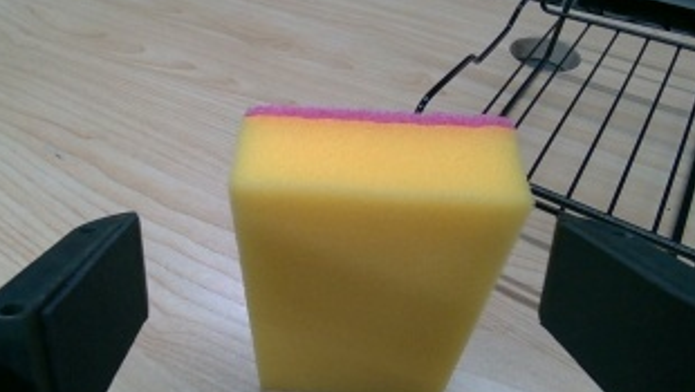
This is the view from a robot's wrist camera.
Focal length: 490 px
Question: Distance of the sponge located at (373,249) from the lens (centimetres)? If it isn't there, say "none".
Answer: about 12.3 centimetres

Question: Depth check: which is nearer the camera, the surface at (81,343) or the surface at (436,117)?
Answer: the surface at (81,343)

Question: how far is it the surface at (633,110) to the surface at (572,287)
Use centimetres.
Answer: about 29.2 centimetres

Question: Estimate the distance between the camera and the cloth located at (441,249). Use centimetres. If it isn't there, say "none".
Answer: none

